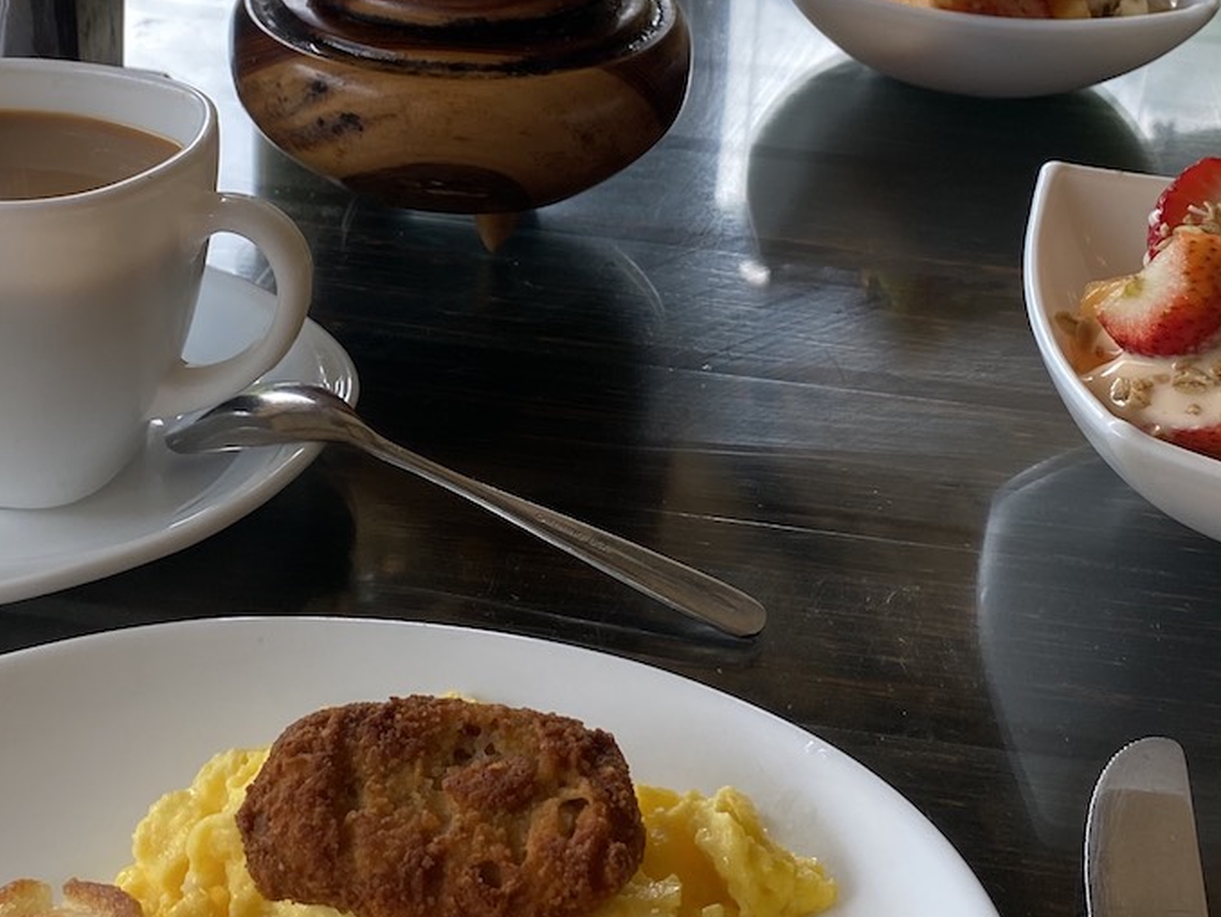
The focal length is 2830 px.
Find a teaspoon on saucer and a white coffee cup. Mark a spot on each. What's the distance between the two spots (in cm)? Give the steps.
Teaspoon on saucer: pixel (528, 516), depth ≈ 57.9 cm
White coffee cup: pixel (29, 280), depth ≈ 54.5 cm
Difference across the image ≈ 10.7 cm
Depth difference = 57.9 − 54.5 = 3.4 cm
Distance = √(difference across the image² + depth difference²) = √(10.7² + 3.4²) = 11.2 cm
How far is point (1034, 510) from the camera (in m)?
0.610
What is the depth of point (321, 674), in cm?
51.8
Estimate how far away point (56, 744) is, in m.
0.503
